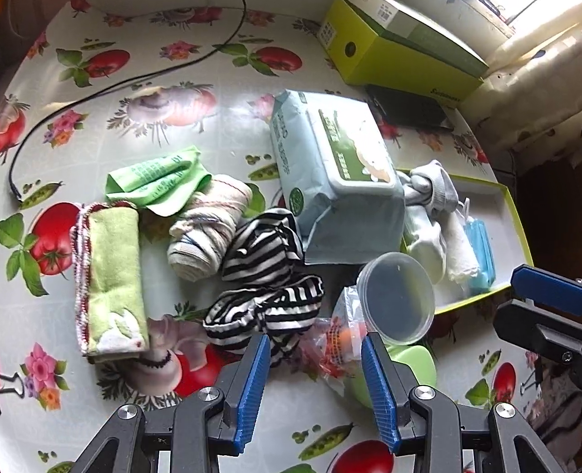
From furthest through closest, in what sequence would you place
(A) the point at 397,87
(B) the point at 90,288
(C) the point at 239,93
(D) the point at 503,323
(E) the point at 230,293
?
(A) the point at 397,87, (C) the point at 239,93, (E) the point at 230,293, (B) the point at 90,288, (D) the point at 503,323

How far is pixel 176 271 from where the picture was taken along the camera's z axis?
7.49 inches

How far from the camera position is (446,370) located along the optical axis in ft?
0.81

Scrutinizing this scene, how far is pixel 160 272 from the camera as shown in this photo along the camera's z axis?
207 mm

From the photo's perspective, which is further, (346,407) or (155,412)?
(346,407)

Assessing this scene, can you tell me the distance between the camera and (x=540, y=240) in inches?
29.54

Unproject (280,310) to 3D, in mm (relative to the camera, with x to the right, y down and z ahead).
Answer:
(-8, 52, 195)

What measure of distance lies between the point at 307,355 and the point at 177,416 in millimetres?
163

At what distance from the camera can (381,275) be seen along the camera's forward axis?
7.65 inches

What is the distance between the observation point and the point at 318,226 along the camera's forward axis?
21.1cm

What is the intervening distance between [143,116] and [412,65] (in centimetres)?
37.1

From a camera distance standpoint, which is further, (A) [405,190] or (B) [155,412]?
(A) [405,190]

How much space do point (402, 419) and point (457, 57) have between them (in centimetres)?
48.5

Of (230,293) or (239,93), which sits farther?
(239,93)

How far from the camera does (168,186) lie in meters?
0.22

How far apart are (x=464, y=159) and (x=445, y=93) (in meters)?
0.14

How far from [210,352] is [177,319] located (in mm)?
36

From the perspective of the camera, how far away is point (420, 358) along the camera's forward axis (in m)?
0.18

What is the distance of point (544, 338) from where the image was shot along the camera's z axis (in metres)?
0.07

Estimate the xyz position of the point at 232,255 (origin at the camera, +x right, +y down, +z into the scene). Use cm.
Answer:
(-4.6, 1.4, 21.4)

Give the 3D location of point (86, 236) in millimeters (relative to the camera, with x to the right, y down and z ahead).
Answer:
(-146, -5, 160)

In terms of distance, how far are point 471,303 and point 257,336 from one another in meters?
0.30

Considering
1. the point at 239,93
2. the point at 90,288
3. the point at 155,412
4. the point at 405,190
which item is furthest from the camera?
the point at 239,93
